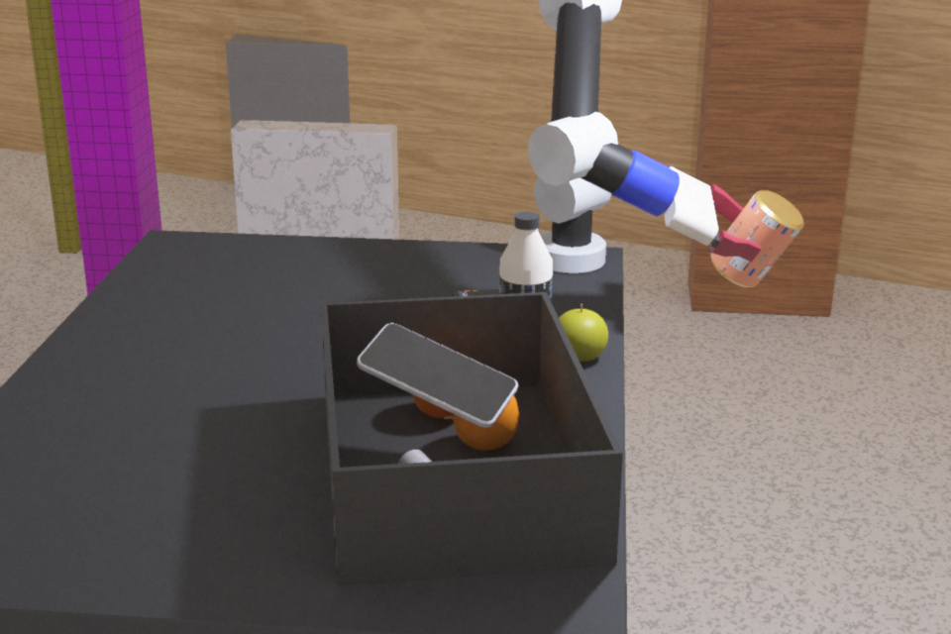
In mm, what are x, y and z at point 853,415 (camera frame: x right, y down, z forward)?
(929, 242, 3248)

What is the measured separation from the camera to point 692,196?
1684mm

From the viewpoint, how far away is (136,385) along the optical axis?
1575 millimetres

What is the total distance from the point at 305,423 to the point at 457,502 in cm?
35.4

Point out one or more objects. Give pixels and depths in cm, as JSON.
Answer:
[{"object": "can", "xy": [763, 230], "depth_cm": 167.1}]

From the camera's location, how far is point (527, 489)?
1.190 metres

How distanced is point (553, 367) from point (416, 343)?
16.3 centimetres

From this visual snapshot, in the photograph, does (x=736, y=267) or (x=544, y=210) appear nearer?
(x=736, y=267)

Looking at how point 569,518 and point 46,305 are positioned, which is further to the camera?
point 46,305

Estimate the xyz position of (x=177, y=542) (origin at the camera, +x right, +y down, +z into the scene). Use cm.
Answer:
(-28.6, 21.6, 126.9)

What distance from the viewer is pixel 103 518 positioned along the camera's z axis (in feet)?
4.288

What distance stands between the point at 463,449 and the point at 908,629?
139.5cm

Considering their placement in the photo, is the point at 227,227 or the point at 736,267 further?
the point at 227,227

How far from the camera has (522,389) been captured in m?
1.562

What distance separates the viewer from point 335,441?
1.206 meters

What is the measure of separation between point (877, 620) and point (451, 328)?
4.475ft

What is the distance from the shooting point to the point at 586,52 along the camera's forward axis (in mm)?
1704

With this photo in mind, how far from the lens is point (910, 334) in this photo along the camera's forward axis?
3693 millimetres
